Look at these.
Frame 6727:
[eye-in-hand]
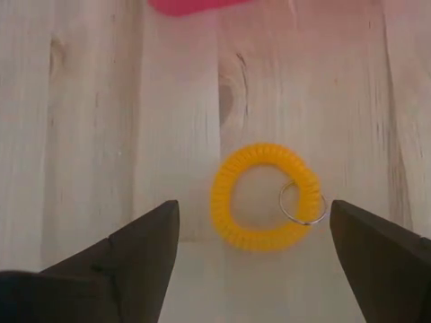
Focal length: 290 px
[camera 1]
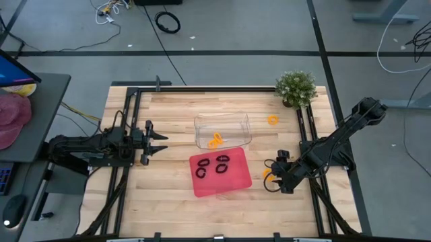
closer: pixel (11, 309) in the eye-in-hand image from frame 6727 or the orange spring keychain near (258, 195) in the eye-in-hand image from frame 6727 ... pixel (11, 309) in the eye-in-hand image from frame 6727
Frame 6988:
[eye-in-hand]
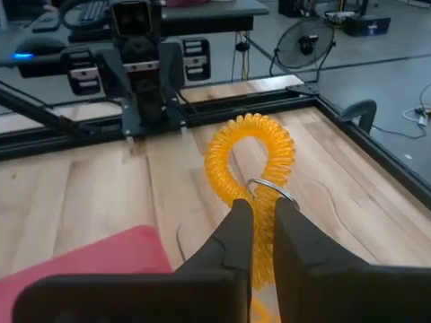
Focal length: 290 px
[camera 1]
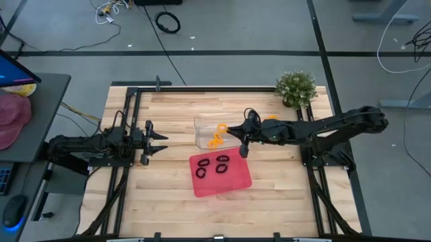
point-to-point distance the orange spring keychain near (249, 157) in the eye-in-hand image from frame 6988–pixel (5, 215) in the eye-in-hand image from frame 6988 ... 39.3 cm
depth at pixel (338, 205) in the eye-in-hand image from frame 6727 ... 10.1 cm
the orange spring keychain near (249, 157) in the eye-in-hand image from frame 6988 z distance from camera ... 53.0 cm
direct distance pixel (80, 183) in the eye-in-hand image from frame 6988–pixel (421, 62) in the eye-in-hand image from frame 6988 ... 372.1 cm
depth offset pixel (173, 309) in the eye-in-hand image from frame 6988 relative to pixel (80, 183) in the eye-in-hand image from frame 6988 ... -45.9 cm
